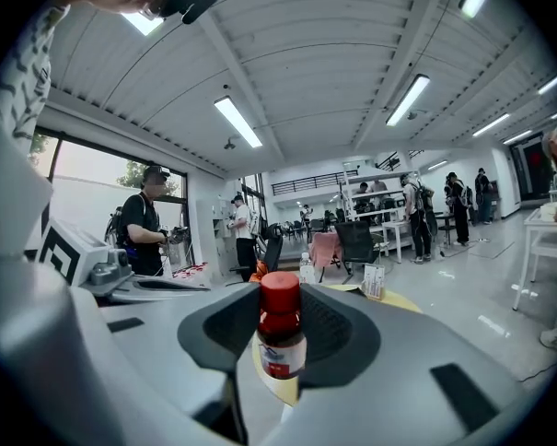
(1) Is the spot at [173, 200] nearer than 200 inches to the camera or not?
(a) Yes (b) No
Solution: (a) Yes
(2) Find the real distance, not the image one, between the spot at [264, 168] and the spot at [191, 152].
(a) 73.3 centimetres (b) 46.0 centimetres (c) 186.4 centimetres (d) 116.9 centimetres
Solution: (c) 186.4 centimetres
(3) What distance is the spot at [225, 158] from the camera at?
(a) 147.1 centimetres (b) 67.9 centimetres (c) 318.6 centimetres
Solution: (c) 318.6 centimetres
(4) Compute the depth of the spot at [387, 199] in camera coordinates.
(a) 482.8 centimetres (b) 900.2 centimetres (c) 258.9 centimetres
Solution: (c) 258.9 centimetres
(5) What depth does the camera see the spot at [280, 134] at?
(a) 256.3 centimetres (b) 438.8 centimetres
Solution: (a) 256.3 centimetres
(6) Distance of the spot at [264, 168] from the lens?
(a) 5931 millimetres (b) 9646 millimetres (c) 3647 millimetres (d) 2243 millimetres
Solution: (c) 3647 millimetres
